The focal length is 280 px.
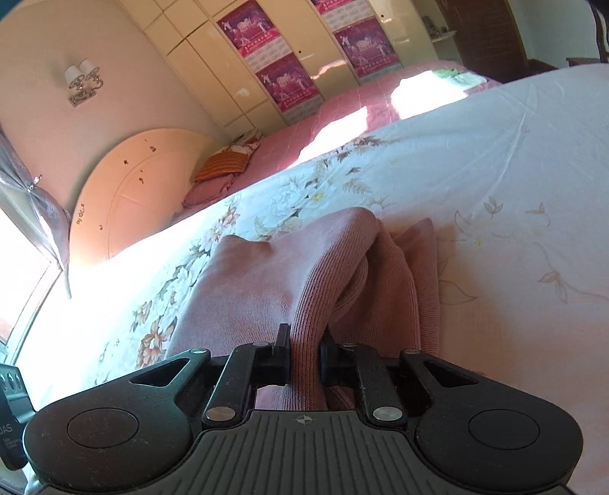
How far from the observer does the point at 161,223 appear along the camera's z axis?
1.598 metres

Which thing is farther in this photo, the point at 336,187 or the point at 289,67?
the point at 289,67

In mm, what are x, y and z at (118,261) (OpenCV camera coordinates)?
(-615, -8, 793)

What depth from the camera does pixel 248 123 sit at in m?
2.376

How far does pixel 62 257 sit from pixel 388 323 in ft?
4.760

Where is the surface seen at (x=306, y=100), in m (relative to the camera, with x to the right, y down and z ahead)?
(0.012, -1.409, 2.177)

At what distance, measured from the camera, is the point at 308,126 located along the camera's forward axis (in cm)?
165.4

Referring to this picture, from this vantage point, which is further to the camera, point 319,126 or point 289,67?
point 289,67

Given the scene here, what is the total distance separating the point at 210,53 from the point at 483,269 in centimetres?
264.9

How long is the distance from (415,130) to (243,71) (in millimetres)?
2298

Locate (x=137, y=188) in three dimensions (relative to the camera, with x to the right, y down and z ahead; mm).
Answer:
(-1017, -458, 1469)

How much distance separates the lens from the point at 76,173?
1148 mm

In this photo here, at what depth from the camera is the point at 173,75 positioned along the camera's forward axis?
1935mm

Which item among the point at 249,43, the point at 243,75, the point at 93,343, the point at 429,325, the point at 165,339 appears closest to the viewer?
the point at 429,325

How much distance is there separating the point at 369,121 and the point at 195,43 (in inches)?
75.10

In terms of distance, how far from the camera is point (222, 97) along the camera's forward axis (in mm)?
2189

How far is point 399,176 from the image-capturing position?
0.322 meters

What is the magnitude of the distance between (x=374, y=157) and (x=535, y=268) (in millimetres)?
274

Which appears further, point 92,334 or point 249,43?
point 249,43

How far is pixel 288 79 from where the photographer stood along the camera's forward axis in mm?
2048

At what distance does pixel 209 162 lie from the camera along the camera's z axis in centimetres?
182.5

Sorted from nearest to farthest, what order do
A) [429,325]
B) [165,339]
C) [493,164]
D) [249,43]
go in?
[429,325] < [493,164] < [165,339] < [249,43]

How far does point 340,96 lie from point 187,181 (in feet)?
4.042
